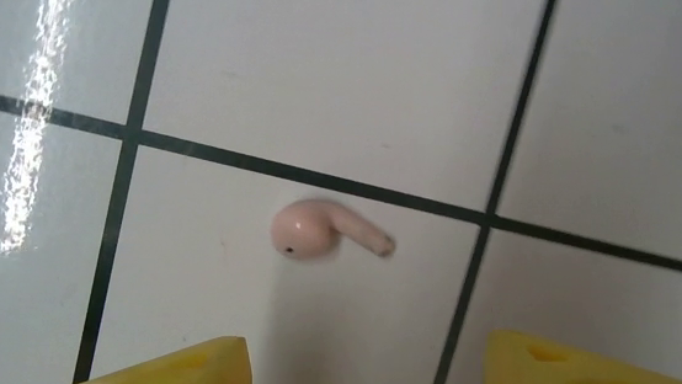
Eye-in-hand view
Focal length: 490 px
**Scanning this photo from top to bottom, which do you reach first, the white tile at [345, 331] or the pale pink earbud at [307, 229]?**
the pale pink earbud

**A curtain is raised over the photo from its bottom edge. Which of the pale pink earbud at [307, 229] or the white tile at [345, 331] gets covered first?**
the white tile

